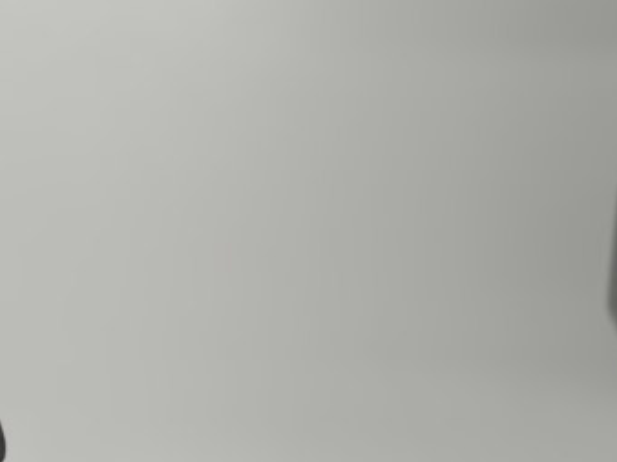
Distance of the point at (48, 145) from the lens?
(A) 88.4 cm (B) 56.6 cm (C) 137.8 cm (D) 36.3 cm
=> D
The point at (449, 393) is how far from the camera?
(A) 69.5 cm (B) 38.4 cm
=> B
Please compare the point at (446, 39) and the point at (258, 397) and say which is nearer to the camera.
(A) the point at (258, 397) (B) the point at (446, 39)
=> B
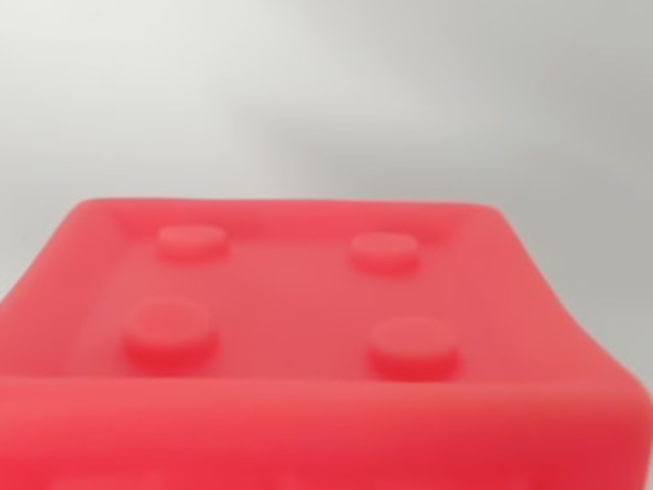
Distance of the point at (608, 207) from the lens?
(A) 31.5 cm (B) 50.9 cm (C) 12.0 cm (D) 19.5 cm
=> D
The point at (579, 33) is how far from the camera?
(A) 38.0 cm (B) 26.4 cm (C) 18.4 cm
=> C
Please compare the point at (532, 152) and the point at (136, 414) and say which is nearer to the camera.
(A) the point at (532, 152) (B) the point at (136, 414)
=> B
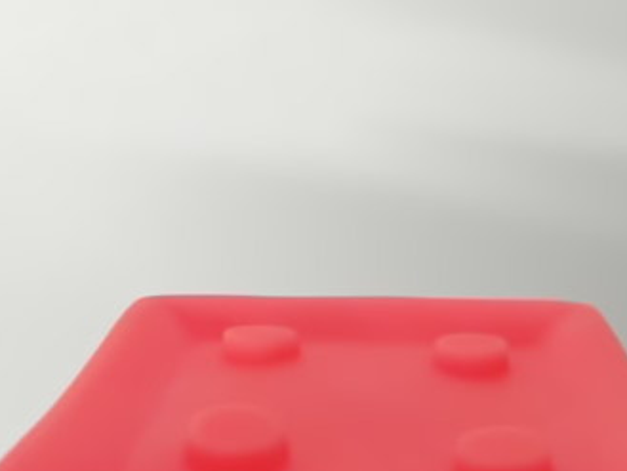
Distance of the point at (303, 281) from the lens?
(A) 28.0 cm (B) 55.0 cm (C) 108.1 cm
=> A
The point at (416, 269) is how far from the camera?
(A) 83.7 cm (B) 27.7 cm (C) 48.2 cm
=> B
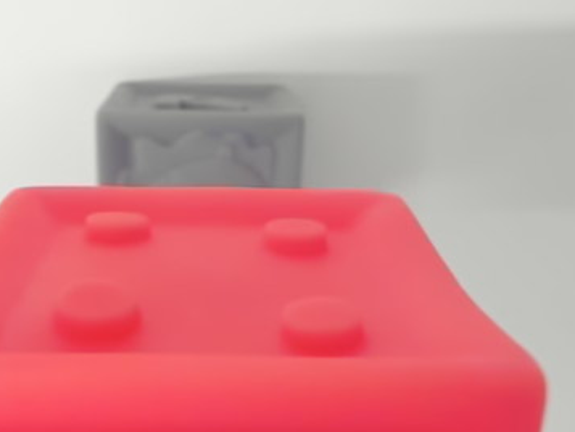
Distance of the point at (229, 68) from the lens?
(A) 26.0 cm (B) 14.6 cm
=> A
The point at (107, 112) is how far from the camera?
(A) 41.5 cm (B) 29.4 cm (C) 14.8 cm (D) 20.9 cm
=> D
